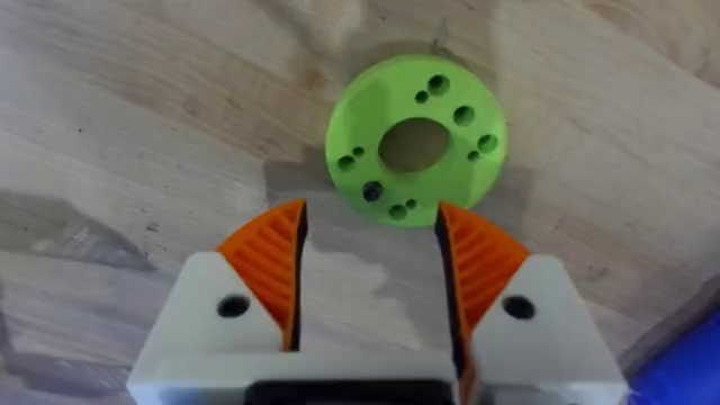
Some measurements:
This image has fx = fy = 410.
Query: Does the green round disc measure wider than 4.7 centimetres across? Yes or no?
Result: yes
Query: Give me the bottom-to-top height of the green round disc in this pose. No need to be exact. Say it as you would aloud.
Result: two centimetres
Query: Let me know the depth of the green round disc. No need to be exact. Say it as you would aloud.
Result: eighteen centimetres
